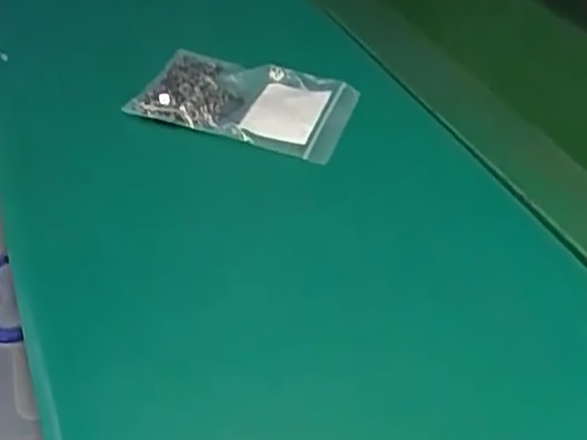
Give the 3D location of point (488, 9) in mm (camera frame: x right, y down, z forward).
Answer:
(264, -285, 1034)

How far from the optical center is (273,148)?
1.708 feet

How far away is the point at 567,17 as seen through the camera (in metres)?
1.049

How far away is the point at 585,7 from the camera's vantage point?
1.040 metres

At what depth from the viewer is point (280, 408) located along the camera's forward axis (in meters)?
0.641

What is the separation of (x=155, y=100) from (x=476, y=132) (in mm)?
802

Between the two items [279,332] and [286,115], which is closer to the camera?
[286,115]

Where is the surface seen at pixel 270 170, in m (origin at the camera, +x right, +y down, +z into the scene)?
(-0.017, -0.036, 0.556)

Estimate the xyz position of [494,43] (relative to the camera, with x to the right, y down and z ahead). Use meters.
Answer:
(0.294, -0.259, 1.121)

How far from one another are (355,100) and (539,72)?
653 millimetres

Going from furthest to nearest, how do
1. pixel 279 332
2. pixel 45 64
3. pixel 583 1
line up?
pixel 583 1
pixel 45 64
pixel 279 332

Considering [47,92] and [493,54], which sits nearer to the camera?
[47,92]

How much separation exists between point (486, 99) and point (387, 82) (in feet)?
2.011

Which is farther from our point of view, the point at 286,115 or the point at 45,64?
the point at 45,64

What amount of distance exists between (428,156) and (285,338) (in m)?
0.199

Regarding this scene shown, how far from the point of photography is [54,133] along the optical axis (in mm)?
1057

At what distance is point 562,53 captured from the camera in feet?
3.557

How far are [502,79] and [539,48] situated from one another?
8.0cm

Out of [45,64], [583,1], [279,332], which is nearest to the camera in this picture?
[279,332]

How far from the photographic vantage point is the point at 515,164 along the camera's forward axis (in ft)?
3.659

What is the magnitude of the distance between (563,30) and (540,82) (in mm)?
118

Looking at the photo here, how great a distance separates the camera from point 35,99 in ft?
3.278

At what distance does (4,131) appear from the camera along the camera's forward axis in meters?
1.064
